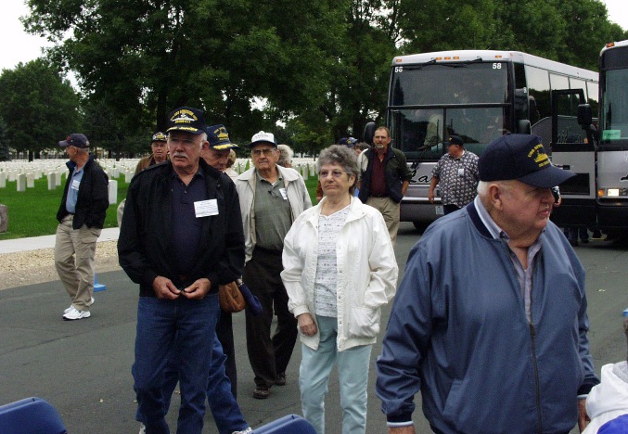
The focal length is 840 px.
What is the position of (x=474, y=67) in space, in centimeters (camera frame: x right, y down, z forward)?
(318, -297, 1665)

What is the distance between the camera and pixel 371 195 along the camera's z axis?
35.7 feet

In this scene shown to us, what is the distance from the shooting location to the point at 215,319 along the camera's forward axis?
450 cm

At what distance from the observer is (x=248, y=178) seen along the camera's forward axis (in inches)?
230

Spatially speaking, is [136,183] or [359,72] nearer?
[136,183]

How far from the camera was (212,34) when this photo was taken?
25502 millimetres

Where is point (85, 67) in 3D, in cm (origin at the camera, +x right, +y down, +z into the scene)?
(-711, -467, 2621)

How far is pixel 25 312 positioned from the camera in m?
9.27

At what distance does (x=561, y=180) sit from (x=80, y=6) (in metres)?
27.1

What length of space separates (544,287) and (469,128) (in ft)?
46.1

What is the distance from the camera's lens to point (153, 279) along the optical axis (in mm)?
4231

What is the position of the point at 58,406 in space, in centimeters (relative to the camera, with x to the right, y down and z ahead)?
(-177, 132, 584)

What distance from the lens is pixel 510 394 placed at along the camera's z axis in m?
2.70

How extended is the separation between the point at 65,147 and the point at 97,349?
2.40m

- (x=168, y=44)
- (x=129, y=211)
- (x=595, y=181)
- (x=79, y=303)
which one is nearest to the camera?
(x=129, y=211)

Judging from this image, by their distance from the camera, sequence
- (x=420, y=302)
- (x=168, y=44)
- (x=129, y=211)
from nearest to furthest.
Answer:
(x=420, y=302), (x=129, y=211), (x=168, y=44)

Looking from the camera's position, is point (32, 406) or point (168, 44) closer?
point (32, 406)

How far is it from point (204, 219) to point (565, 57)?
5560 centimetres

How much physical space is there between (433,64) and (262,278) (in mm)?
11951

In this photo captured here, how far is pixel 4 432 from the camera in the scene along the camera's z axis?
117 inches

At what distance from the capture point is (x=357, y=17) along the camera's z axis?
38468mm

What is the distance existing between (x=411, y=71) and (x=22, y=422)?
48.7 ft

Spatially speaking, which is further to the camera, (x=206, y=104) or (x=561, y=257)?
(x=206, y=104)
